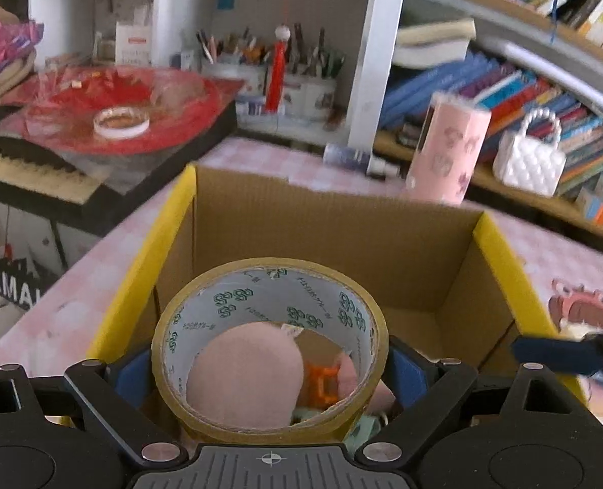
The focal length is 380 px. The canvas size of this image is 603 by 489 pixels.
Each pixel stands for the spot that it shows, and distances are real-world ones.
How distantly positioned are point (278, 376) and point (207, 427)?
0.108 m

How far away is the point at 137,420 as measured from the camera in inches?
2.57

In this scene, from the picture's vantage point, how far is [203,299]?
14.3 centimetres

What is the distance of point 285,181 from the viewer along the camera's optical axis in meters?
0.270

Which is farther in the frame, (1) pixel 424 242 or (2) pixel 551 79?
(2) pixel 551 79

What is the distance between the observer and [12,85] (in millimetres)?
579

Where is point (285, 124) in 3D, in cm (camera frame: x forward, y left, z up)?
(68.2, 2.7, 22.4)

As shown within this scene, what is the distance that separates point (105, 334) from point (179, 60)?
2.291 ft

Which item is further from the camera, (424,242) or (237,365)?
(424,242)

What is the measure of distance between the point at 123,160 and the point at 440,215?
0.348m

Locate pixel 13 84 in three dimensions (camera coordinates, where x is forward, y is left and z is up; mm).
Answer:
(581, 608, 351)

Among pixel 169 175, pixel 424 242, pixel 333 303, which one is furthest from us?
pixel 169 175

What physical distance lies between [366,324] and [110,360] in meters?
0.105

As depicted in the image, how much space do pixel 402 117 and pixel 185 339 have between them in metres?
0.567

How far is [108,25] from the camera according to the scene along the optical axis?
813mm

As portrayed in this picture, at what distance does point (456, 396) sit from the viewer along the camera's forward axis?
78 mm

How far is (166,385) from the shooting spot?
105 mm

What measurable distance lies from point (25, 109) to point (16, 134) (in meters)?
0.111

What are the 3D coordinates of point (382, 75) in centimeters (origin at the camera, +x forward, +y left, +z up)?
(50.8, -12.1, 24.8)

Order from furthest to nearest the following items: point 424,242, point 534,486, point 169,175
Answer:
point 169,175 → point 424,242 → point 534,486

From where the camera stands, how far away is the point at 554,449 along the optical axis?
0.052 m

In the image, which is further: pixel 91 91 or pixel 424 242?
pixel 91 91

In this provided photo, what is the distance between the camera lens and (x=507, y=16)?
1.594 feet
